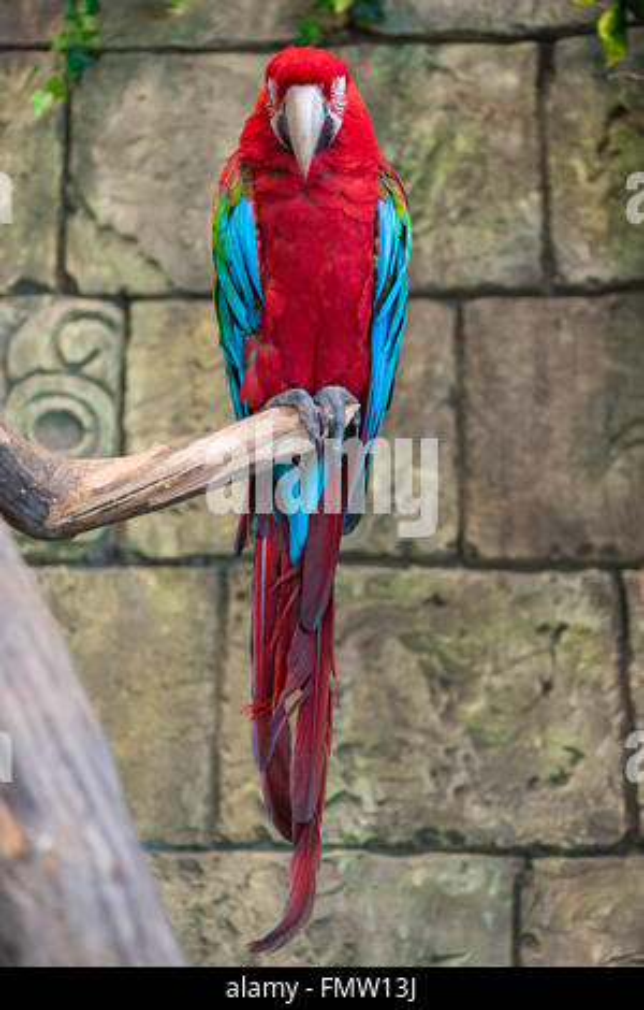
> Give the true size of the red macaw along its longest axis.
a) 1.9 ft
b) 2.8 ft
b
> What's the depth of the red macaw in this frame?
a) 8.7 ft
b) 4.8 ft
b
